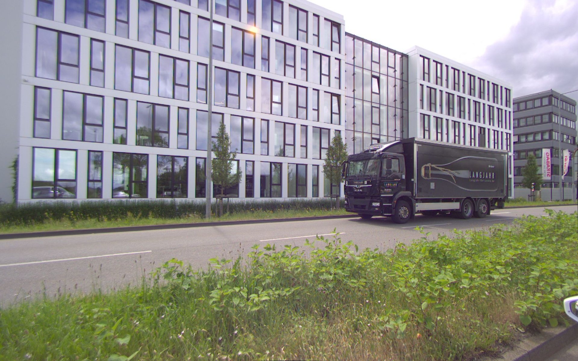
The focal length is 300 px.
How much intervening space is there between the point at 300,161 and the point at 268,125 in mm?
4549

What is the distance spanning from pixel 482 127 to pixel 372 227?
4440 cm

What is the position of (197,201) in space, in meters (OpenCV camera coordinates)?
(-6.89, 1.36, 21.85)

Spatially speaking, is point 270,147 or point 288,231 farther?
point 270,147

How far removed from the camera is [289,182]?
90.6 feet

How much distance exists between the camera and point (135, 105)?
2060 centimetres

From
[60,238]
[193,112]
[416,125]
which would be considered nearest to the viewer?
[60,238]

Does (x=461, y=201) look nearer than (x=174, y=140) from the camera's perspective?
Yes

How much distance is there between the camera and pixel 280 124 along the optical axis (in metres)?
28.3

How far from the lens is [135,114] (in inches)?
803

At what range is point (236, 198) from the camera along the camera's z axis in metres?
24.0

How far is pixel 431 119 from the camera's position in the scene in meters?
38.0

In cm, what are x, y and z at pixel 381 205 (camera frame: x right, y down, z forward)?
(365, 90, 1193)

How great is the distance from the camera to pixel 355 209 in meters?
13.7

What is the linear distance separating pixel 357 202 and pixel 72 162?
58.6 feet

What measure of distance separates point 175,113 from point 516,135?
71037mm

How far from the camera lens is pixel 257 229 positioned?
968 centimetres

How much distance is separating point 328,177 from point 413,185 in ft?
36.7

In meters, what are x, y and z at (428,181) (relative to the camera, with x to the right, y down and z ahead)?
(5.96, -0.04, 12.85)

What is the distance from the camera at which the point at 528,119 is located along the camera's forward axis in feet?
220

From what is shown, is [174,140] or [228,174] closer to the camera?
[228,174]

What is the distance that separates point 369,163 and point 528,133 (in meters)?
67.2

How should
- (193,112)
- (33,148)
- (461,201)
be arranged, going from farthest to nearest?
(193,112)
(33,148)
(461,201)
